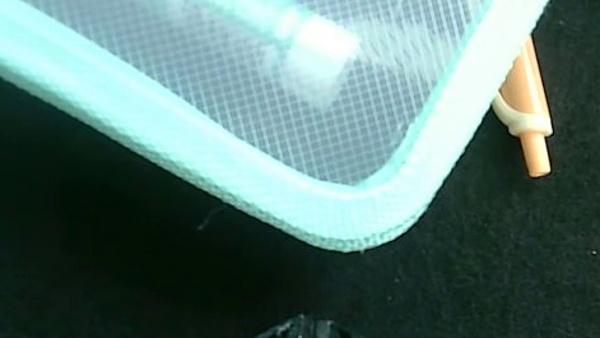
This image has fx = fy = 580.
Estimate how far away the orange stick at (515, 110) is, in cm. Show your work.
Real size ~ 1.4 cm
Edges: (495, 115), (546, 103)
Size in pixels = sqrt((546 - 495)**2 + (115 - 103)**2) = 52 px
Depth = focal length * real size / size in pixels = 580 * 1.4 / 52 = 15.6 cm
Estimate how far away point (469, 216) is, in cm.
16.7
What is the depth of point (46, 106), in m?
0.160
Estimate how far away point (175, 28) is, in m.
0.160
